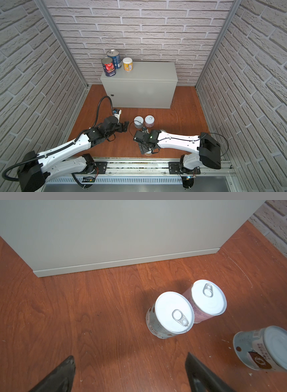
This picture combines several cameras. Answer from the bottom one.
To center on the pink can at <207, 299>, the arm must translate right.
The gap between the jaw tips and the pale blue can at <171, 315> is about 13.4 centimetres.
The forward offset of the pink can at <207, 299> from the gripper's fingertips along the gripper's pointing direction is 13.7 centimetres.
